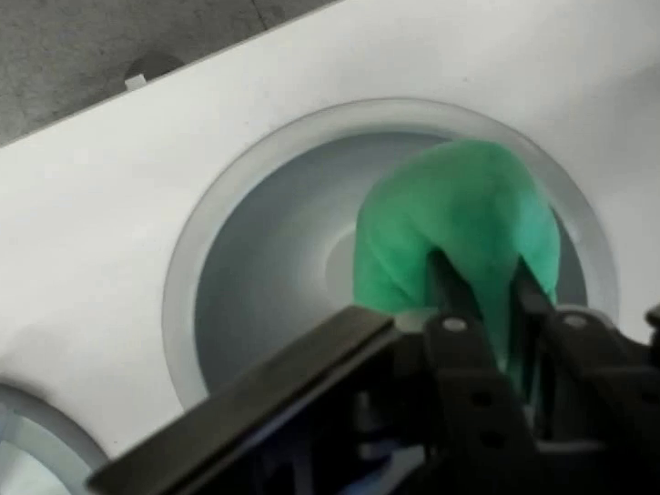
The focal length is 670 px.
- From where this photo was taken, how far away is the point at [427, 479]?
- 9.4 centimetres
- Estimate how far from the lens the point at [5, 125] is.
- 71.3 centimetres
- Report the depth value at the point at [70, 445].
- 24.7 centimetres
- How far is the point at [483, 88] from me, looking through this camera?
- 22.4 centimetres
